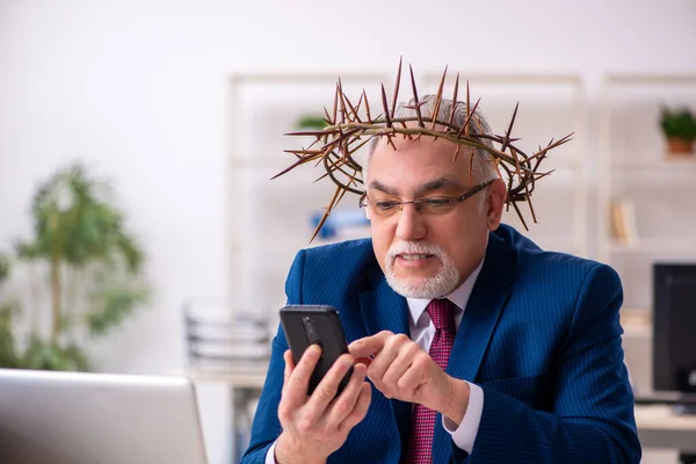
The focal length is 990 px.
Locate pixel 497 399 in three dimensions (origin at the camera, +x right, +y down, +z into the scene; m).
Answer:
(0.21, 0.23, 1.38)

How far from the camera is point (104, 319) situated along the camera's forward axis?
15.4ft

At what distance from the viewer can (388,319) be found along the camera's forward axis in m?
1.62

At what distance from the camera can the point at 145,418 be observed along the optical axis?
1.47 meters

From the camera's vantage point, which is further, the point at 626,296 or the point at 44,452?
the point at 626,296

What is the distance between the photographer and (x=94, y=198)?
15.6ft

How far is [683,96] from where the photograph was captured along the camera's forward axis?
195 inches

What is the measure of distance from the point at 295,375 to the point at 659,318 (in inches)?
77.4

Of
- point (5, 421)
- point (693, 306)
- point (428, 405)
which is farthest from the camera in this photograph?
point (693, 306)

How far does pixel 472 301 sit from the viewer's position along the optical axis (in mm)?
1574

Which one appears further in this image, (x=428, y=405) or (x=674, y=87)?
(x=674, y=87)

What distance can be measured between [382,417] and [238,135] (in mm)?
3696

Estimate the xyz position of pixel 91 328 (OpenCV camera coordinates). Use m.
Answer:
(-1.24, 0.47, 4.76)

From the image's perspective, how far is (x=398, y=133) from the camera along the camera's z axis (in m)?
1.52

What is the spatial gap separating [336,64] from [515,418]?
152 inches

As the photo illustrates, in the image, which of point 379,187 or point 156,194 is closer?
point 379,187

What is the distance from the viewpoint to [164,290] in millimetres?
5141

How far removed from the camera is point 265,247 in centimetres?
484

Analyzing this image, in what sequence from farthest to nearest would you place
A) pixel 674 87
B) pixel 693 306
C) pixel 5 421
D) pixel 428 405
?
pixel 674 87
pixel 693 306
pixel 5 421
pixel 428 405

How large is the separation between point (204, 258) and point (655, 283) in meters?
2.73

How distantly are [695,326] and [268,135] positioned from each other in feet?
8.84

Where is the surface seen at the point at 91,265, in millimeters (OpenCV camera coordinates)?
(-1298, 167, 5000)

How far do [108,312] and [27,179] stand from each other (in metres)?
1.01
